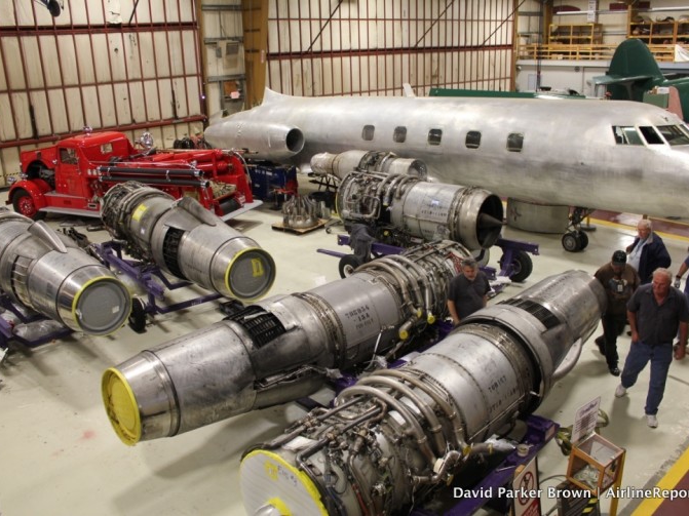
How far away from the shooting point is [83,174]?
16.0 m

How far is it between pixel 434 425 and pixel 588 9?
4162cm

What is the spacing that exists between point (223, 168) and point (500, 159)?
698 centimetres

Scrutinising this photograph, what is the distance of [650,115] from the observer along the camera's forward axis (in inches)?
499

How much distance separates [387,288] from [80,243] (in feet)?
24.5

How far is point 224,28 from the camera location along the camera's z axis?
88.3ft

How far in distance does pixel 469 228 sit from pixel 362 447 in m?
6.64

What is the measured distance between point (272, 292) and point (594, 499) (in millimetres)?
7413

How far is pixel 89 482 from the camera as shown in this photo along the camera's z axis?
7025mm

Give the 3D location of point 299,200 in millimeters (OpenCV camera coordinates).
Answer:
(-1163, -1481, 16468)

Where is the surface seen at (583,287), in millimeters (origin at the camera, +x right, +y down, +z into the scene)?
(2918, 363, 7803)

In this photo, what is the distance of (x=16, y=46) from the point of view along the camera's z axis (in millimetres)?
21460

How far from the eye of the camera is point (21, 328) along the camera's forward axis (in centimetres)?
1029

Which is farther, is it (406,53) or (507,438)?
(406,53)

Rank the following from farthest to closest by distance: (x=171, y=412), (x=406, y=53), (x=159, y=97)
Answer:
(x=406, y=53)
(x=159, y=97)
(x=171, y=412)

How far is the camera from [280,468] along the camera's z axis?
15.3 feet

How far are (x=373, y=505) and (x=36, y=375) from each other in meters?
6.57

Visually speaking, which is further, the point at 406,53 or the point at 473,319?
the point at 406,53

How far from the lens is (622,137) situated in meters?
12.5

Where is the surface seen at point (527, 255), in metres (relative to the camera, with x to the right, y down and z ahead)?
(3.44, -0.04, 12.04)

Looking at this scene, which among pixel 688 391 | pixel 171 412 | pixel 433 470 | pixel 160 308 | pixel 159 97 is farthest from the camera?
pixel 159 97

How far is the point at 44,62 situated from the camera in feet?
72.7

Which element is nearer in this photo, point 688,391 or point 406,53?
point 688,391
